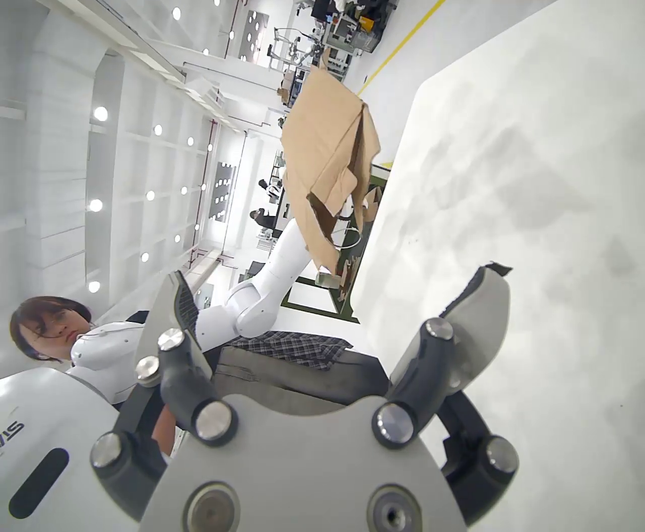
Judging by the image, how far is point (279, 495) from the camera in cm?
4.4

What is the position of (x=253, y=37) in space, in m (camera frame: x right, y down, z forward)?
(-1.472, -4.805, 5.169)

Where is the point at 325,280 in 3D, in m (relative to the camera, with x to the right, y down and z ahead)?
(0.033, 0.147, 1.241)

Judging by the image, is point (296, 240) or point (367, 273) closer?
point (296, 240)

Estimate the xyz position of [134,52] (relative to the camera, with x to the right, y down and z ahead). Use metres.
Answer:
(-2.898, -3.122, 3.467)

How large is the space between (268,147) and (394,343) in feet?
20.167

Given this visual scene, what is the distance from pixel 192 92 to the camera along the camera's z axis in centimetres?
452.7

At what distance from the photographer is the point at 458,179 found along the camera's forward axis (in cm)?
36.9

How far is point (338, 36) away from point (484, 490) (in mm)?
4352

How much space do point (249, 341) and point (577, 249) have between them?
2.528 feet

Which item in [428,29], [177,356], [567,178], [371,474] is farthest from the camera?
[428,29]

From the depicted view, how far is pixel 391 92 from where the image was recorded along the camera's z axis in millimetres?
2341

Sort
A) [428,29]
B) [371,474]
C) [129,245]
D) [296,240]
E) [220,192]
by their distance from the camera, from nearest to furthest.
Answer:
[371,474] → [296,240] → [428,29] → [129,245] → [220,192]

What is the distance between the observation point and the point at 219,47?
5166 millimetres

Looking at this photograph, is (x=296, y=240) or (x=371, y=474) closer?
(x=371, y=474)

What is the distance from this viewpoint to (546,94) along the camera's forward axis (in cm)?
24.7

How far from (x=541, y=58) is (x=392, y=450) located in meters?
0.427

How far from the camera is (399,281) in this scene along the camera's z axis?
474mm

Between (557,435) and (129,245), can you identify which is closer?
(557,435)

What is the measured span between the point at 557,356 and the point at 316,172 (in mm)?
268

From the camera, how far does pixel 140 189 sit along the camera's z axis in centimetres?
445.0

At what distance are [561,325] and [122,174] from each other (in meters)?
5.449

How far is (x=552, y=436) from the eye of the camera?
178 mm
